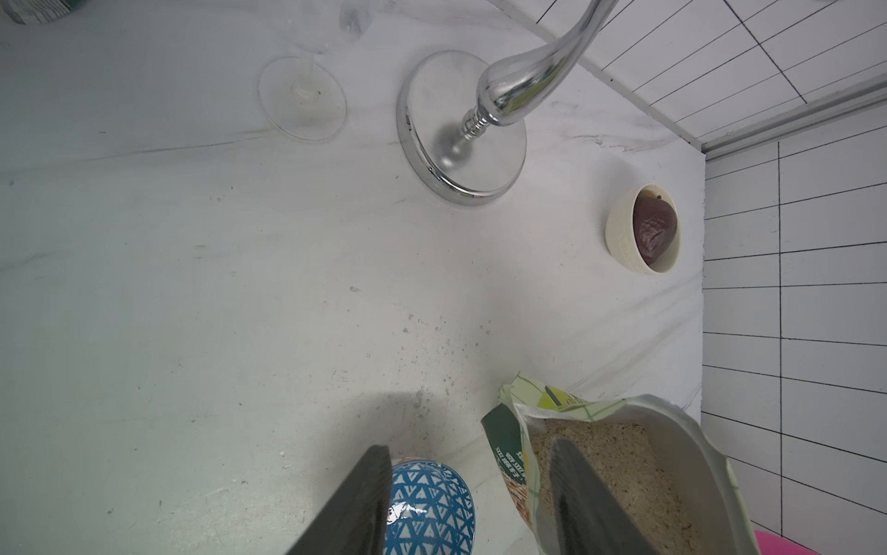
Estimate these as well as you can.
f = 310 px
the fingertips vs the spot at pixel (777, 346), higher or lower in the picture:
lower
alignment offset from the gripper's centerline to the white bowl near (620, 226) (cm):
right by 20, then down by 3
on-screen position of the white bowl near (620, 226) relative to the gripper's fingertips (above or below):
above
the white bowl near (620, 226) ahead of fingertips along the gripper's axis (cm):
31
